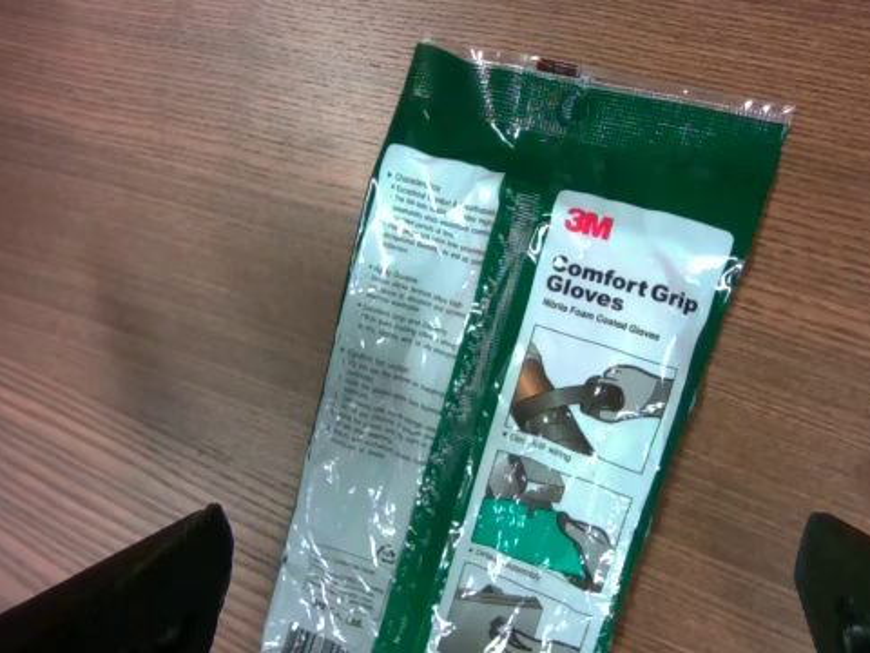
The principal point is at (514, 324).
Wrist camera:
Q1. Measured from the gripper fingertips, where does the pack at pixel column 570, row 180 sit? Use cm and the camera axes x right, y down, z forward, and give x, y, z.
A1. (2.0, -8.6, 11.3)

